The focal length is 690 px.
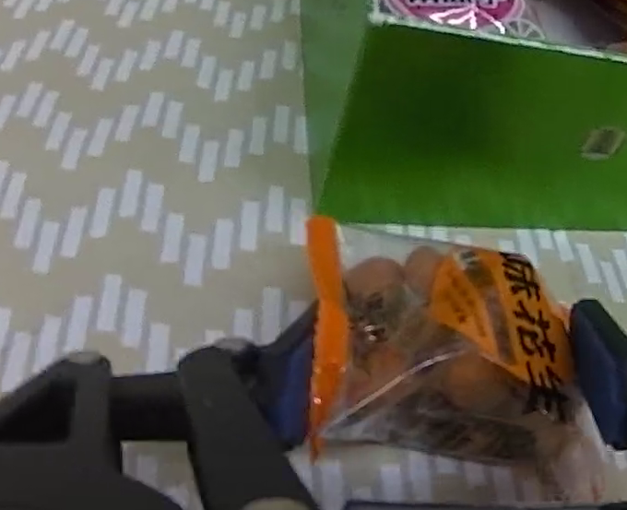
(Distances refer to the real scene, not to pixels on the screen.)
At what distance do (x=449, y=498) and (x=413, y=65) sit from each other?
0.328ft

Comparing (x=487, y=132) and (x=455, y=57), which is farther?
(x=487, y=132)

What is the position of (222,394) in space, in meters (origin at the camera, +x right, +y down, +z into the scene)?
(-0.013, 0.019, 0.092)

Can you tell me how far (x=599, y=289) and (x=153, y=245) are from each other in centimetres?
13.0

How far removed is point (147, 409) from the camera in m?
0.099

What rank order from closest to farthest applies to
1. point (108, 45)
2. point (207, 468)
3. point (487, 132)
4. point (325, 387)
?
point (207, 468), point (325, 387), point (487, 132), point (108, 45)

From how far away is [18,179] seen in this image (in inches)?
7.24

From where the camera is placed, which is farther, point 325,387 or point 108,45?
point 108,45

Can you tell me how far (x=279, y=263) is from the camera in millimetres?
184

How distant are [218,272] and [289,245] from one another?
21mm

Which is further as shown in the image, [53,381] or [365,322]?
[365,322]

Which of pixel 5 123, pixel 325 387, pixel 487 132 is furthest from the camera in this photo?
pixel 5 123

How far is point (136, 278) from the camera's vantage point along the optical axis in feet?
0.571

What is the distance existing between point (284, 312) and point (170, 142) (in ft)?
0.213

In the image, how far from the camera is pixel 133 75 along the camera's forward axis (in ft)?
0.711

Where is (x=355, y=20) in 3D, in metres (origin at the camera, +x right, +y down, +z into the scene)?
(0.009, -0.054, 0.153)

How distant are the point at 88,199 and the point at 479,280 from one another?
110 millimetres

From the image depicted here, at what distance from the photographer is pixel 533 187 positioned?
18.8 cm

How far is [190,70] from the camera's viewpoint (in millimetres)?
222

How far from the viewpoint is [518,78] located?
5.98 inches

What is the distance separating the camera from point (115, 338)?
0.534ft

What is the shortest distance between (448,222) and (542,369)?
0.262ft

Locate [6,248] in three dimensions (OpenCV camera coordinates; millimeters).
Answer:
(-83, 1, 171)
